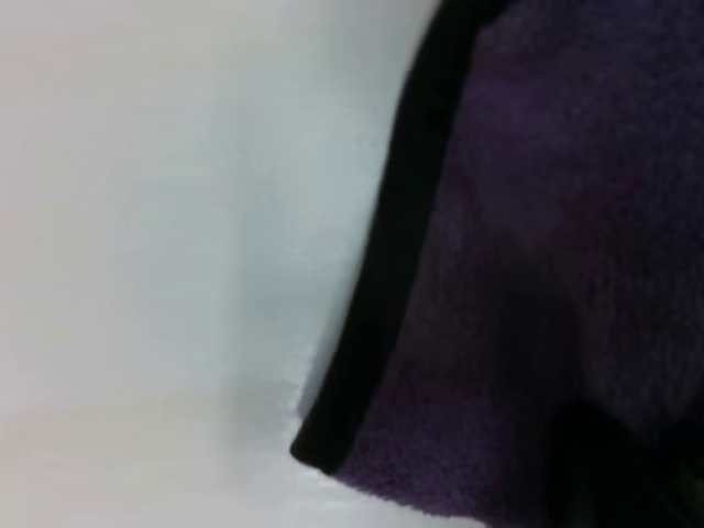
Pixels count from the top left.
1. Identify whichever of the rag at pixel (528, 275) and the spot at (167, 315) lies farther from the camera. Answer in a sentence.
That would be the spot at (167, 315).
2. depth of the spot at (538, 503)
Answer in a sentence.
Its depth is about 4.8 inches.
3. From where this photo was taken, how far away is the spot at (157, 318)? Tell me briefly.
5.2 inches or so.
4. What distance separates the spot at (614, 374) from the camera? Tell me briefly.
4.5 inches or so.
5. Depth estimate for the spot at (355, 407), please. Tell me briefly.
Somewhere near 4.8 inches.
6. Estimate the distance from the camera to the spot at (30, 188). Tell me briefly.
Looks like 4.9 inches.
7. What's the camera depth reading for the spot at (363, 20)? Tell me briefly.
Approximately 4.6 inches.
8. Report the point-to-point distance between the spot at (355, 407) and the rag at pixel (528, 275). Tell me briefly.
roughly 1.6 inches
